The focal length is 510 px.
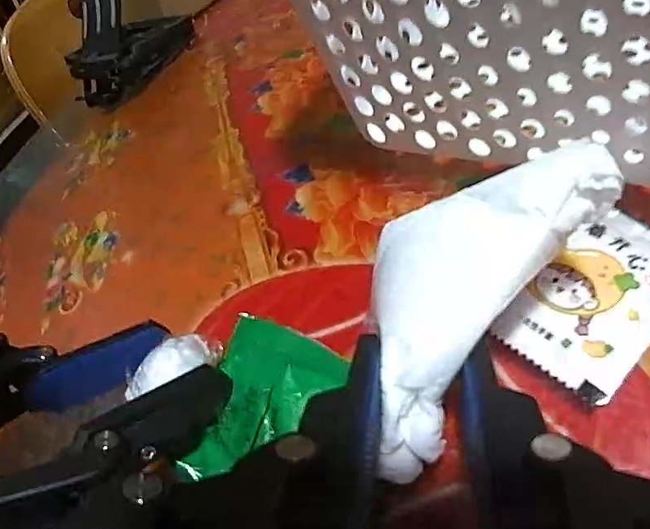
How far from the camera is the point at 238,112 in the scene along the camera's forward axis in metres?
0.299

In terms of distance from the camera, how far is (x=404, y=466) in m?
0.117

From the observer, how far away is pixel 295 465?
3.10 inches

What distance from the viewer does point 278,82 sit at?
0.304 m

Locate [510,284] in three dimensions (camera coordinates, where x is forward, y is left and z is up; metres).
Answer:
(0.106, -0.041, -0.005)

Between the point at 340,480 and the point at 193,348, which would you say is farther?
the point at 193,348

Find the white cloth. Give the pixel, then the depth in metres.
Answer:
(464, 261), 0.113 metres

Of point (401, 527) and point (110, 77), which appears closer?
point (401, 527)

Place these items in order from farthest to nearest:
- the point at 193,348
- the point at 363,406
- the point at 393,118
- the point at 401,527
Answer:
the point at 393,118 > the point at 193,348 > the point at 401,527 > the point at 363,406

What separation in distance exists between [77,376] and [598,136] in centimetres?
19.0

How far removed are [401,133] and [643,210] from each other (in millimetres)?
98

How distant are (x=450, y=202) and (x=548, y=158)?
2.8cm

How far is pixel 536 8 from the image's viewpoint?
109 millimetres

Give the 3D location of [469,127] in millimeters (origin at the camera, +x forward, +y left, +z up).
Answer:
(168, -50, 48)

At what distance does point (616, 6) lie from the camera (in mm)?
95

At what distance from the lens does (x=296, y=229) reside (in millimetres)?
217

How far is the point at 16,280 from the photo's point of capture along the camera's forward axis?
287 mm

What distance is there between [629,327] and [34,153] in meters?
0.476
